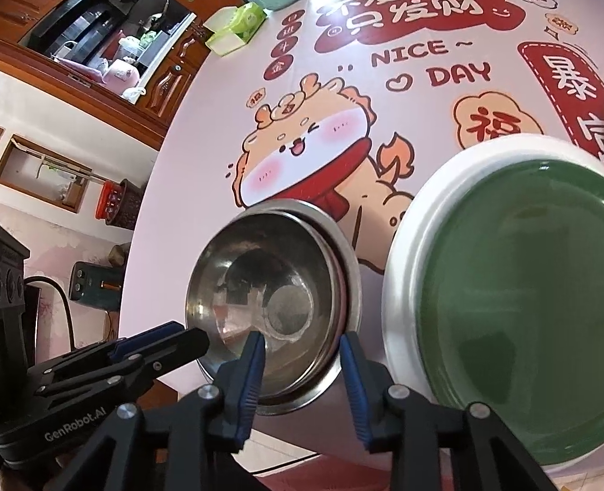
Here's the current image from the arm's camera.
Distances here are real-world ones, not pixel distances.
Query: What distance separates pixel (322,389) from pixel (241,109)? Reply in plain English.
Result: Between pixel (322,389) and pixel (241,109), the distance is 15.2 inches.
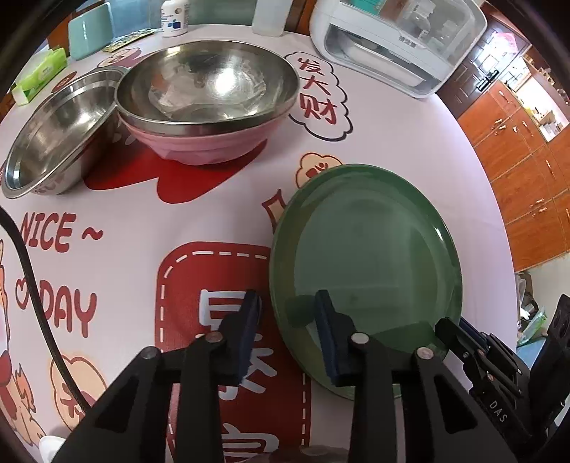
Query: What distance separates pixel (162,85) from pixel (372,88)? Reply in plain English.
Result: Between pixel (162,85) and pixel (372,88), the distance is 12.0 inches.
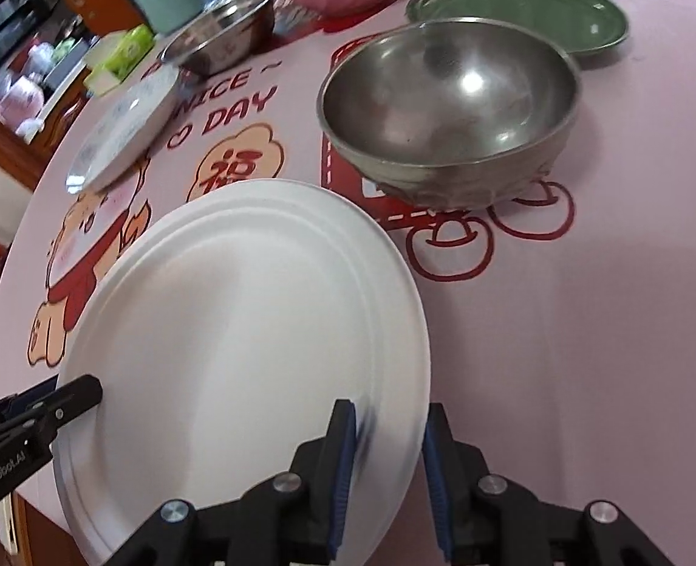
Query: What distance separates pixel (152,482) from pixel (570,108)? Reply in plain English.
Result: Between pixel (152,482) and pixel (570,108), the distance is 9.9 inches.
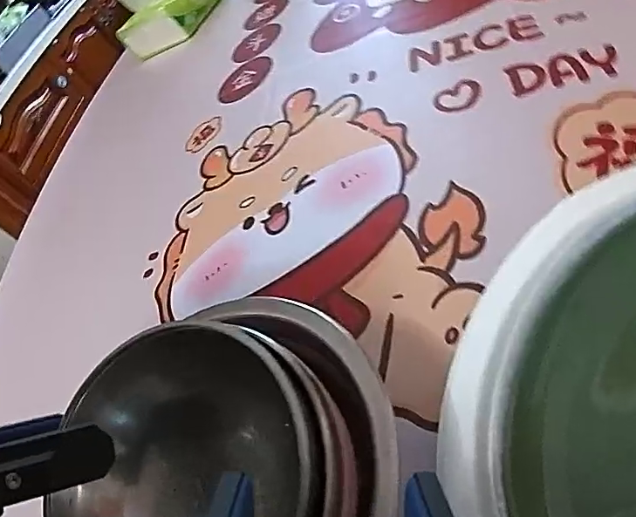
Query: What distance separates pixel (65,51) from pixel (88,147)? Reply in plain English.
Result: Between pixel (65,51) and pixel (88,147), the distance is 52.0 inches.
